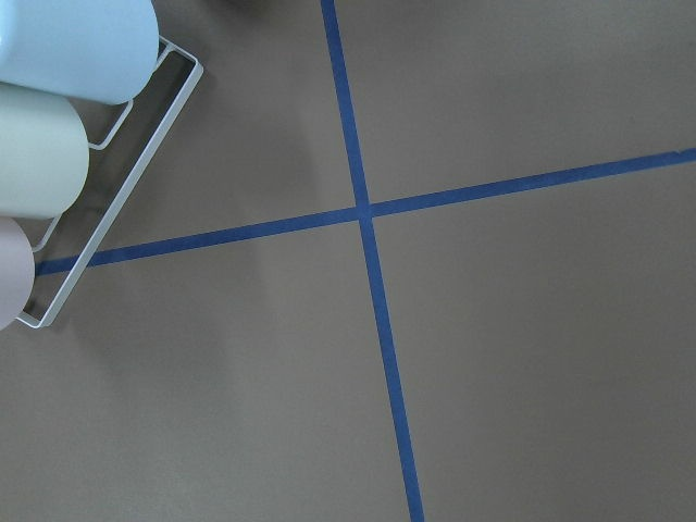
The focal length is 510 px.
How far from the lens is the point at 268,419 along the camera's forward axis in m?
0.372

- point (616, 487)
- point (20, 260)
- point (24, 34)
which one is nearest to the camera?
point (24, 34)

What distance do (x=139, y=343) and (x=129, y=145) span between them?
146 mm

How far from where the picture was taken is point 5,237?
272mm

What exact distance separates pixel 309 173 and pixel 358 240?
0.062m

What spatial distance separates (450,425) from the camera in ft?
1.215

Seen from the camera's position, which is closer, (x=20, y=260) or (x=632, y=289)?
(x=20, y=260)

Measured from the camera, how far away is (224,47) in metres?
0.375

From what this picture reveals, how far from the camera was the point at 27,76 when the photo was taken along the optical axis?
0.799 feet

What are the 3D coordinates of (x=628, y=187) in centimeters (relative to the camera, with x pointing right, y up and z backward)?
(20.5, 5.6, -37.1)

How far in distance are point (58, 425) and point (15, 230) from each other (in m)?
0.171

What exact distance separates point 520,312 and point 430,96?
172 mm

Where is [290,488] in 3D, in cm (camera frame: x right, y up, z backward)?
(-4.2, -16.5, -37.1)

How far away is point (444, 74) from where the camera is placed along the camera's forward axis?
1.223 feet

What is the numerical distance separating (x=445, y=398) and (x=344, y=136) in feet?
0.678

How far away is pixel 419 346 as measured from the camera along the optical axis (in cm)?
37.1

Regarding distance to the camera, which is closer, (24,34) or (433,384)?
(24,34)

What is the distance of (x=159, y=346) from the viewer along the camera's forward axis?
14.70 inches

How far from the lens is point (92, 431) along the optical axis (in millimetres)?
373

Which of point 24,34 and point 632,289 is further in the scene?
point 632,289

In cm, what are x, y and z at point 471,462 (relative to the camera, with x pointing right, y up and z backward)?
(9.0, -14.5, -37.0)

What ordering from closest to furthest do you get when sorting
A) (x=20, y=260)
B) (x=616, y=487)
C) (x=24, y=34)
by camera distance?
(x=24, y=34) < (x=20, y=260) < (x=616, y=487)

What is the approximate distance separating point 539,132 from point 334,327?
0.685 feet
